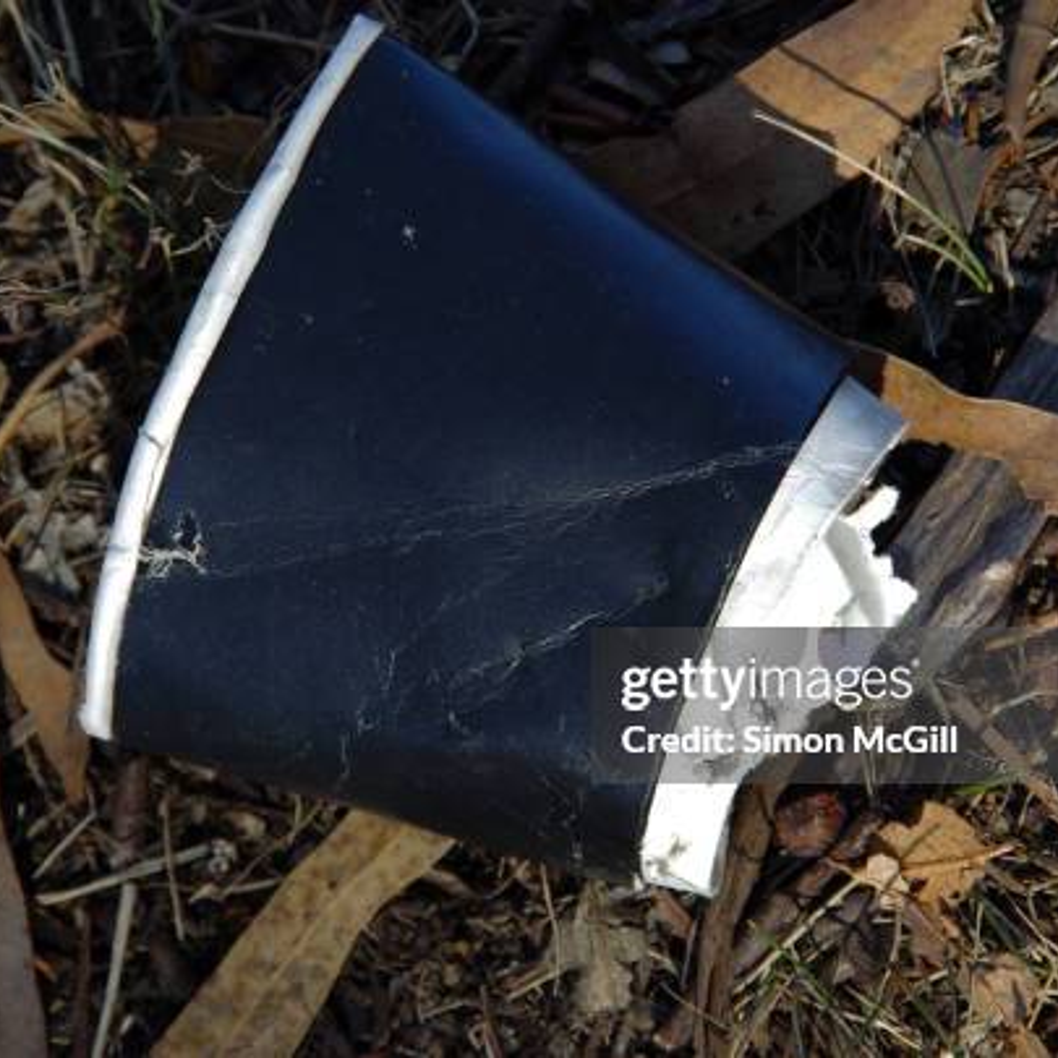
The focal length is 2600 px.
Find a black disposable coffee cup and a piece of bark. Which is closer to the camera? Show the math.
Black disposable coffee cup: pixel (458, 474), depth ≈ 29.4 cm
Piece of bark: pixel (980, 492), depth ≈ 32.9 cm
Depths: 29.4 < 32.9
Closer to the camera: black disposable coffee cup
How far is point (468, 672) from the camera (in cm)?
29.4
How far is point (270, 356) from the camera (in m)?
0.297
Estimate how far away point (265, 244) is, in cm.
29.8
